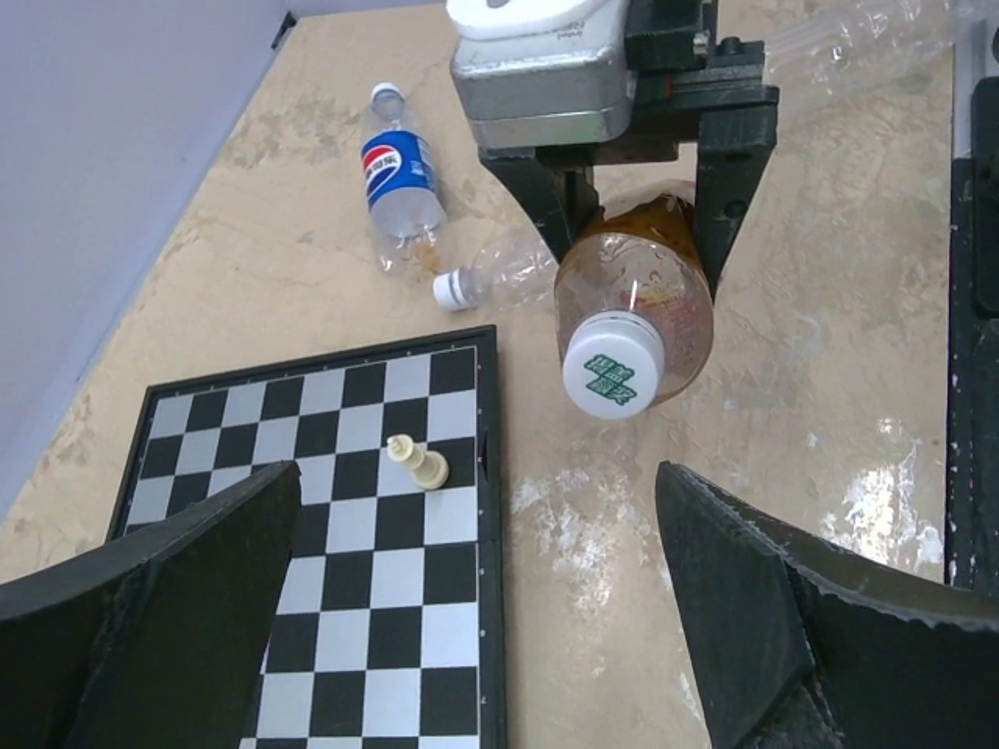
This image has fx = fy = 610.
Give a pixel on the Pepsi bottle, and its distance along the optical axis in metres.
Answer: (398, 173), 0.50m
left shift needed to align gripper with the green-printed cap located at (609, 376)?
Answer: no
